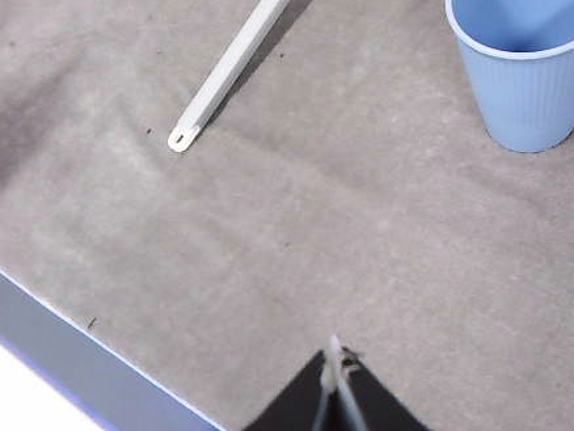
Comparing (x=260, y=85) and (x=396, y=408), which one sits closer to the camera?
(x=396, y=408)

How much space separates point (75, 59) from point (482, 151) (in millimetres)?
370

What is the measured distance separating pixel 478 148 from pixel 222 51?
0.229m

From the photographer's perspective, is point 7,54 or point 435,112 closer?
point 435,112

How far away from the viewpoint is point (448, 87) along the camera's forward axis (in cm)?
40.8

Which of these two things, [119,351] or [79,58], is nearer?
[119,351]

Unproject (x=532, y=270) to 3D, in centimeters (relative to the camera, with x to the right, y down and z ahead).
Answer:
(14.4, 3.2, 33.5)

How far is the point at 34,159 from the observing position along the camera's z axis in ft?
1.687

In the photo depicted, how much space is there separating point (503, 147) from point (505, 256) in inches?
2.98

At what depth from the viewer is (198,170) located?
17.78 inches

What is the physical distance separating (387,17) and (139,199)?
0.762 feet

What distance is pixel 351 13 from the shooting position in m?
0.467

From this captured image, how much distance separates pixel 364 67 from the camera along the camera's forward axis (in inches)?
17.33

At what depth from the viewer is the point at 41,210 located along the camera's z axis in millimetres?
487

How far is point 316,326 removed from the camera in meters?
0.367

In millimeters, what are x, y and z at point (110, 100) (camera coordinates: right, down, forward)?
(-146, -95, 515)

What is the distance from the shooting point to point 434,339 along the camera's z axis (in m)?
0.338

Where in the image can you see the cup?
(535,45)

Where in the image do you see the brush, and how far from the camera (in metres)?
(240, 56), 0.465 metres
